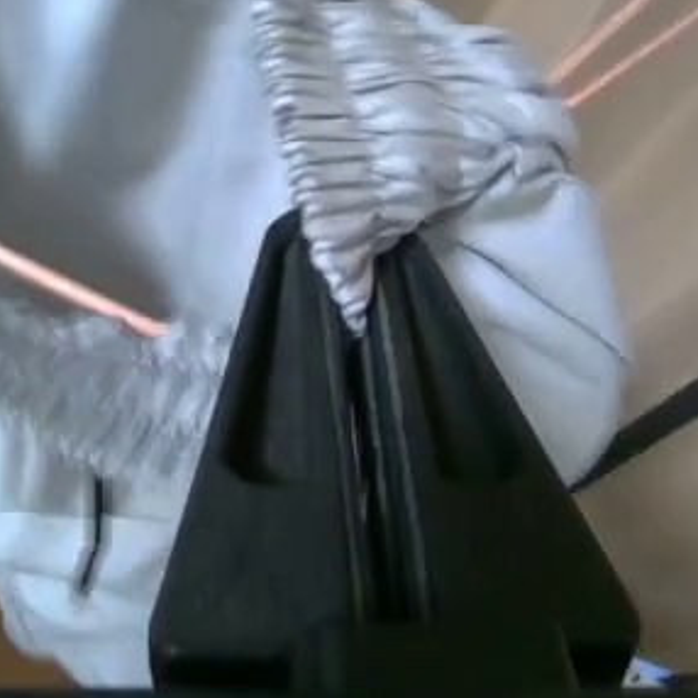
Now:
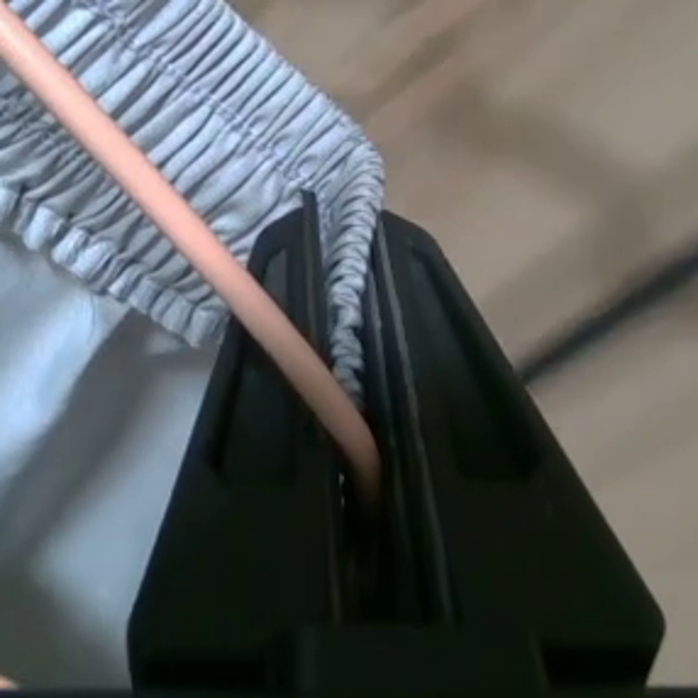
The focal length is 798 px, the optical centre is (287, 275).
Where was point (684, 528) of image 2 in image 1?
out of view
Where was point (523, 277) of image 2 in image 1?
out of view
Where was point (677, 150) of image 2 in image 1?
out of view
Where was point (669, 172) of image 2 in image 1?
out of view
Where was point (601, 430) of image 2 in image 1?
out of view
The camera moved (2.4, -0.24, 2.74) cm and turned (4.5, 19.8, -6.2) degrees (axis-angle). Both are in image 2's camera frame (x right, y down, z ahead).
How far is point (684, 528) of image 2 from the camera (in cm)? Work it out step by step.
Same point in image 1: out of view, so can't triangulate
Estimated depth: about 76.4 cm
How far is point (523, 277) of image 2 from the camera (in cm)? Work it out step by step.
Same point in image 1: out of view, so can't triangulate
Estimated depth: about 71.1 cm
